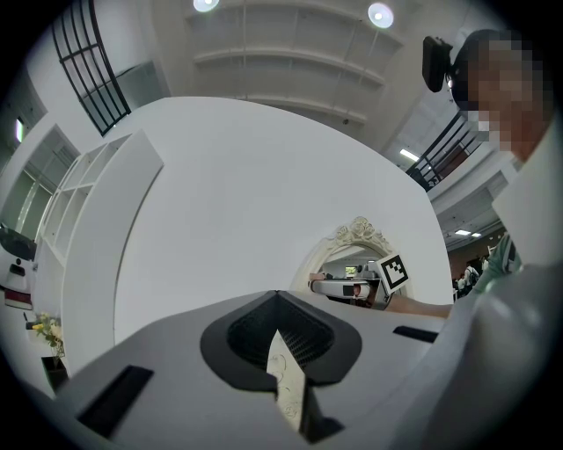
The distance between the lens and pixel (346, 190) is 0.586m.
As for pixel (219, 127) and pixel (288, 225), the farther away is pixel (219, 127).
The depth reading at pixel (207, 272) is 0.395m.
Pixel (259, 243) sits 0.450m from the camera.
